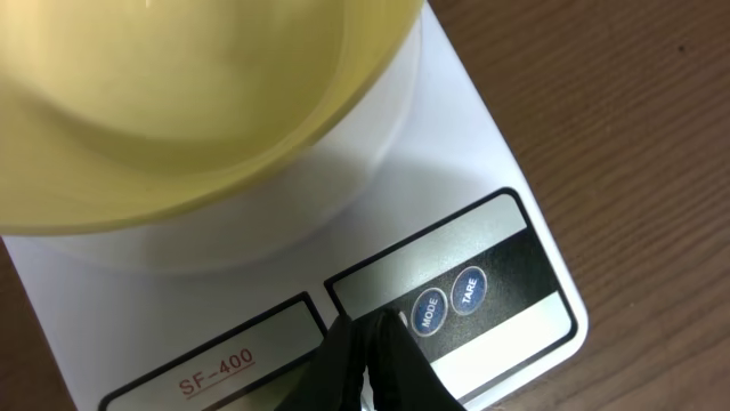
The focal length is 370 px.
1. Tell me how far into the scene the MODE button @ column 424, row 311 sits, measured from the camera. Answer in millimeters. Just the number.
115
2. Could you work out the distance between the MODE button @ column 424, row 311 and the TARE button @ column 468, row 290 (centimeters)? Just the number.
1.5
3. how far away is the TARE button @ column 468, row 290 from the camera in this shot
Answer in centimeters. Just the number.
11.6
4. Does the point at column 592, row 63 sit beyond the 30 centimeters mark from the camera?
no
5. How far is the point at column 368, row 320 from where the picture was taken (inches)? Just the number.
4.4
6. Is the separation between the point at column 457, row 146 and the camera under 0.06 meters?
no
